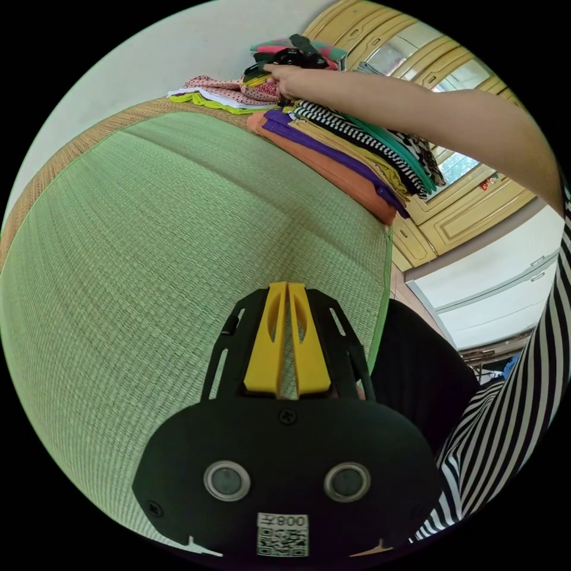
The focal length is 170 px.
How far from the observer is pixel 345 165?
243 mm

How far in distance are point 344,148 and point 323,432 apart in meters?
0.36

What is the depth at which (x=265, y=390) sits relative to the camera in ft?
0.20

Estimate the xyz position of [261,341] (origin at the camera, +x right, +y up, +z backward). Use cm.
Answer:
(-1.4, -2.6, -8.0)

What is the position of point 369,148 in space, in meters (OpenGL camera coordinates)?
(0.141, 0.249, -0.211)

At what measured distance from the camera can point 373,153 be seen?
21.5 centimetres

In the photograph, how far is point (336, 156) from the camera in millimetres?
234

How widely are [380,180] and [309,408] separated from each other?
0.35m

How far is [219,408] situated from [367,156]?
0.37 metres

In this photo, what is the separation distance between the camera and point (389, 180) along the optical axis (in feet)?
0.77

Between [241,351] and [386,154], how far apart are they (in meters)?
0.35

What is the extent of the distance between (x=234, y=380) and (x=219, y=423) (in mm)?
20

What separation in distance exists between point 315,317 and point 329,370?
0.03 m

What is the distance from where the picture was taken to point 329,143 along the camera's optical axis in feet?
0.73

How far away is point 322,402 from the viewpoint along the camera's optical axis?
0.164 feet

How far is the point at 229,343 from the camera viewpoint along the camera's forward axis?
0.254 ft

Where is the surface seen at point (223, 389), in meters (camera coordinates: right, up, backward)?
(-0.026, -0.040, -0.058)

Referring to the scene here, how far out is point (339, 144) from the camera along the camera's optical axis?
8.67 inches
